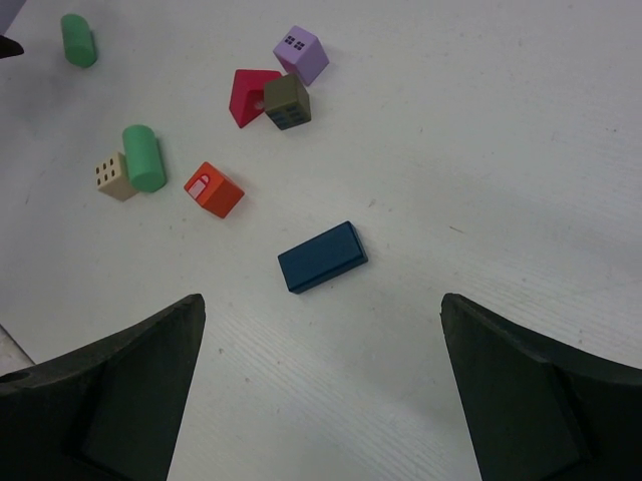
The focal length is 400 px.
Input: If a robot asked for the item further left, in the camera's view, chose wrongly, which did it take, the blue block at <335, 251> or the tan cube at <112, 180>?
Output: the blue block
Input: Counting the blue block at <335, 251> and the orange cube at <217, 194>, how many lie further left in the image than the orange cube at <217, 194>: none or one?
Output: none
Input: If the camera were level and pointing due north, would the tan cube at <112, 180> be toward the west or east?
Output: west
